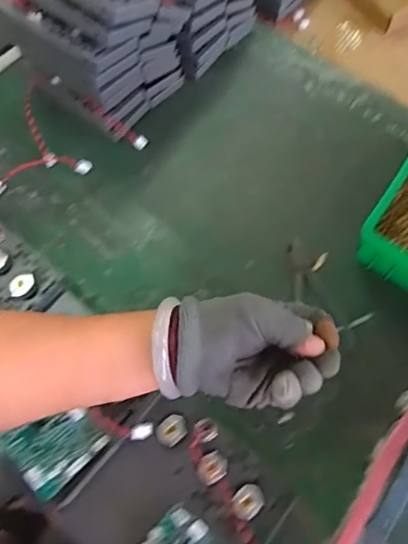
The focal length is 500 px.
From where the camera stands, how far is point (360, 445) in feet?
1.711

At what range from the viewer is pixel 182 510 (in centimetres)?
47.1

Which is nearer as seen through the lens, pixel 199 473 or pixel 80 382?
pixel 80 382

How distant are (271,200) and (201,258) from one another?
0.117 metres

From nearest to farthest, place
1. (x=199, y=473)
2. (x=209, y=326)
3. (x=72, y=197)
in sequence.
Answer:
(x=209, y=326), (x=199, y=473), (x=72, y=197)

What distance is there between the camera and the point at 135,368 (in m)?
0.369

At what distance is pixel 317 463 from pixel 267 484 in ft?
0.179

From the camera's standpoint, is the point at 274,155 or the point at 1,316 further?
the point at 274,155

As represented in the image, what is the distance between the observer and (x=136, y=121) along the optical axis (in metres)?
0.661

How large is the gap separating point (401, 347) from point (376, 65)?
0.471 m

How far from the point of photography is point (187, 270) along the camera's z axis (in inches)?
23.52

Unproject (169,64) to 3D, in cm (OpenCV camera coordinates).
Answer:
(-4.6, -27.6, 64.3)

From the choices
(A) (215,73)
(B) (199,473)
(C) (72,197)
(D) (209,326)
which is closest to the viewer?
(D) (209,326)

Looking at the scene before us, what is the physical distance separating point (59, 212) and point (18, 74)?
0.217 m

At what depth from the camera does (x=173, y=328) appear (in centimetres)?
36.3

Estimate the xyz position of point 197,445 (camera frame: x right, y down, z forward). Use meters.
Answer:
(-0.004, 0.158, 0.503)

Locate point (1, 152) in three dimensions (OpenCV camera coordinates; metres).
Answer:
(-0.256, -0.154, 0.650)

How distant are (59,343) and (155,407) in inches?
7.06

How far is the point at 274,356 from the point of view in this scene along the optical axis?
36.8 cm

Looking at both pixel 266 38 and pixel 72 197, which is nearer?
pixel 72 197

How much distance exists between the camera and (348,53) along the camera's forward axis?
0.778 metres

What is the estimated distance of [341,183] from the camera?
64.2cm

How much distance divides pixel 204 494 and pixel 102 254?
0.273m
